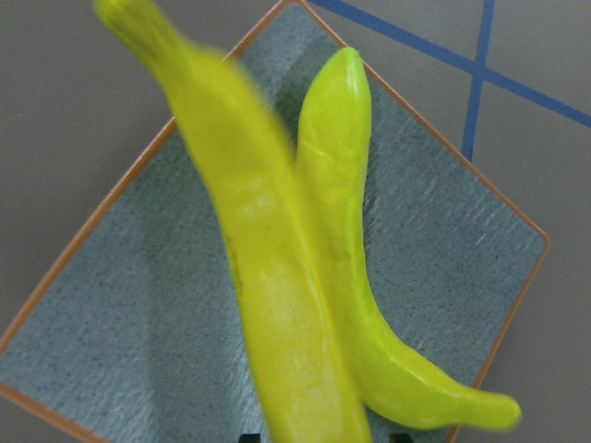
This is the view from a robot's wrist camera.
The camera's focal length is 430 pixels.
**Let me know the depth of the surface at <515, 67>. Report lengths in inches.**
13.3 inches

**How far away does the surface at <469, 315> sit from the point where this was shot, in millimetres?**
245 millimetres

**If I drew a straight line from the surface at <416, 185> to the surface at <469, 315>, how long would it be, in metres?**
0.080 metres

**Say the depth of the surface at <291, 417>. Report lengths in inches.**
6.8 inches

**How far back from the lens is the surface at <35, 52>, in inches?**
8.6 inches

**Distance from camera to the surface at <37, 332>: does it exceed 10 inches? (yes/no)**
no

